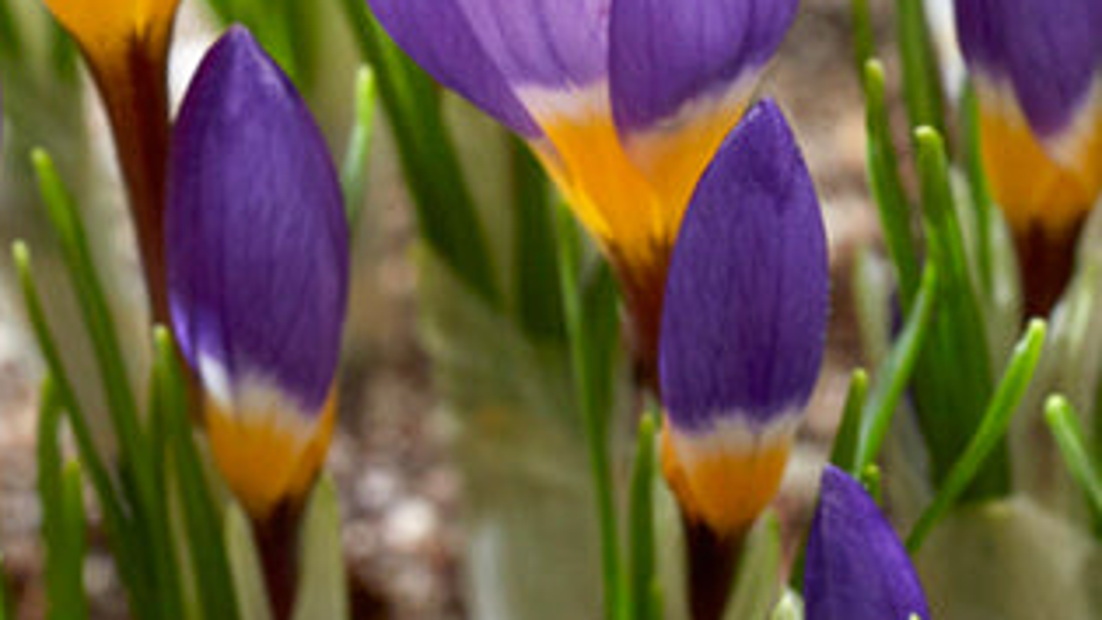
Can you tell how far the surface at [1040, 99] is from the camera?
approx. 39.6 centimeters
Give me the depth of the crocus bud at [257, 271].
approx. 38.8 centimeters
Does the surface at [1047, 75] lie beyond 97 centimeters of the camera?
no
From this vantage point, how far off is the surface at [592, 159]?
approx. 37.9 centimeters
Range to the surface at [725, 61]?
approx. 36.6 centimeters
